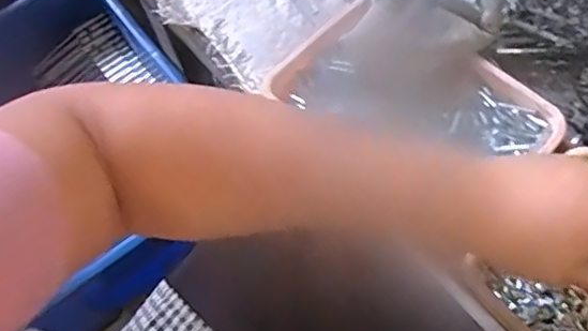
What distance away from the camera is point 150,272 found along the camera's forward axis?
71.2 cm

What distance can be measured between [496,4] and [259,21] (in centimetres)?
20.9

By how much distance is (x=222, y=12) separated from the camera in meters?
0.57

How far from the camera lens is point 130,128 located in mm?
336

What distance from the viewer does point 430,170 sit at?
1.123 ft

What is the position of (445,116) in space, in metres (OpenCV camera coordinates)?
(0.119, -0.040, 0.474)

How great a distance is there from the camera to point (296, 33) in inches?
21.67

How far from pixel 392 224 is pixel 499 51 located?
0.22 m

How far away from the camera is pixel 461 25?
0.46m

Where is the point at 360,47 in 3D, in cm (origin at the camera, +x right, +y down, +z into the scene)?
(5.4, -9.5, 48.7)

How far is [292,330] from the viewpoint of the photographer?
0.68 metres

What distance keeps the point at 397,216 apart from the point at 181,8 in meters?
0.32

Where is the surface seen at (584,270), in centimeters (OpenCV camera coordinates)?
(16.3, 5.8, 34.1)

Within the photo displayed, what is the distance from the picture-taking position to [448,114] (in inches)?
18.65

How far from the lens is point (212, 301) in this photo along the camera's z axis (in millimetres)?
649
